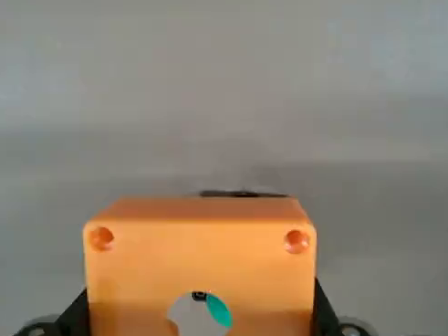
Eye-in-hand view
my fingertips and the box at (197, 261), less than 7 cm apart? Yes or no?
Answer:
yes
